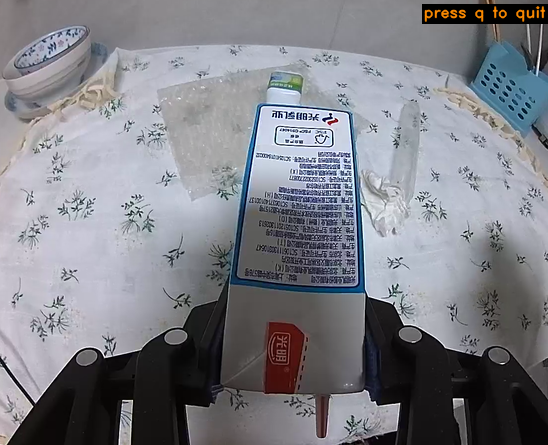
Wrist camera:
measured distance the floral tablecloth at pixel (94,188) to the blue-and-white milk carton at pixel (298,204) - 0.274 m
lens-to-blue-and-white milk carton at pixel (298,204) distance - 0.100 m
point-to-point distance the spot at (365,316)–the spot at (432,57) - 0.604 m
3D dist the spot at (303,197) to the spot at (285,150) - 0.021 m
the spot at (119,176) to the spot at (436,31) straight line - 0.577 m
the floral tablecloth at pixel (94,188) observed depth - 0.285 m
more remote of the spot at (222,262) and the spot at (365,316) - the spot at (222,262)
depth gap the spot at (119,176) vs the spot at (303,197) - 0.194 m
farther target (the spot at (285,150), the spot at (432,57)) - the spot at (432,57)
